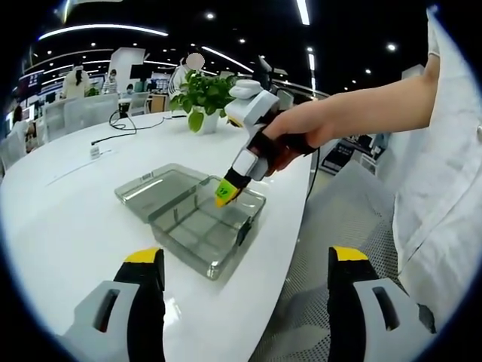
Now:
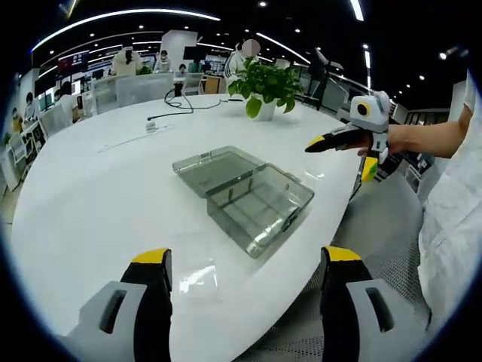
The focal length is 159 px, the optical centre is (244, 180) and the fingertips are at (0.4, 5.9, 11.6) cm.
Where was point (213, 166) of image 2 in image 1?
[157, 187]
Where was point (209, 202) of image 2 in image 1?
[154, 227]
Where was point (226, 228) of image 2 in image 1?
[176, 252]
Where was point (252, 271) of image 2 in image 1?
[214, 294]
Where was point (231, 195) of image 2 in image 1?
[177, 216]
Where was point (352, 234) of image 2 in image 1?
[316, 233]
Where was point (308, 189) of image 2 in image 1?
[258, 196]
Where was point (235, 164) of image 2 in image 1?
[179, 182]
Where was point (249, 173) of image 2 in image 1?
[193, 188]
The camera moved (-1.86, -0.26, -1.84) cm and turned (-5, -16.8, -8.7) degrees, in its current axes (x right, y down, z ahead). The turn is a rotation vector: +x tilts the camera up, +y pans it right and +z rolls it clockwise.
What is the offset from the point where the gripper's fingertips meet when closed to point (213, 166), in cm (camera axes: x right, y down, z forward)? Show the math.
In image 1: (157, 187)
Lens distortion: too large to triangulate
Depth by eye ≈ 32.6 cm
Right of the camera ≈ -6.5 cm
Down from the camera ≈ -3.0 cm
Offset = (right, down, depth) - fingertips = (-6.5, -3.0, 32.6) - (0.4, 5.9, 11.6) = (-6.9, -8.9, 21.0) cm
Between the fingers? no
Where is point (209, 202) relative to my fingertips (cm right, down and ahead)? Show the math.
In image 1: (154, 227)
Lens distortion: too large to triangulate
Depth by eye ≈ 22.5 cm
Right of the camera = (x - centre x) × depth / focal length = (209 - 244) × 22.5 / 159 = -5.0 cm
Down from the camera = (y - centre y) × depth / focal length = (202 - 180) × 22.5 / 159 = 3.1 cm
Offset = (right, down, depth) - fingertips = (-5.0, 3.1, 22.5) - (0.4, 5.9, 11.6) = (-5.4, -2.8, 10.9) cm
Between the fingers? no
